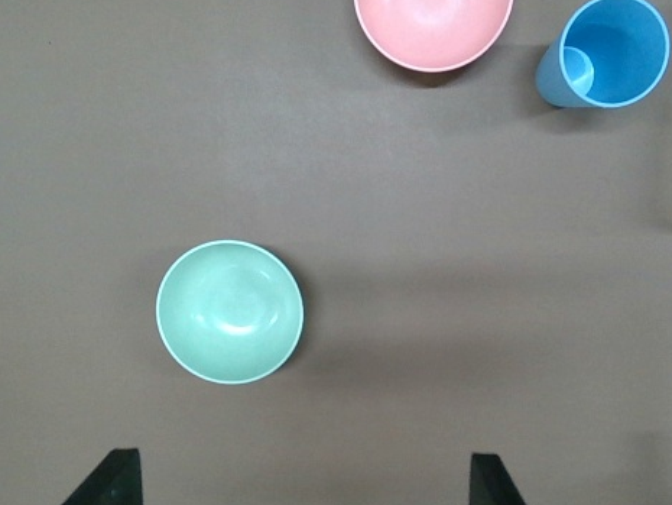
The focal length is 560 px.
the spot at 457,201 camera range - 54 centimeters
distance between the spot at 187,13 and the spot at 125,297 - 28 centimeters
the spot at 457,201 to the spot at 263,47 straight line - 24 centimeters
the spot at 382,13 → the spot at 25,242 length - 41 centimeters
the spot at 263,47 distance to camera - 53 centimeters
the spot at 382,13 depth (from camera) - 50 centimeters
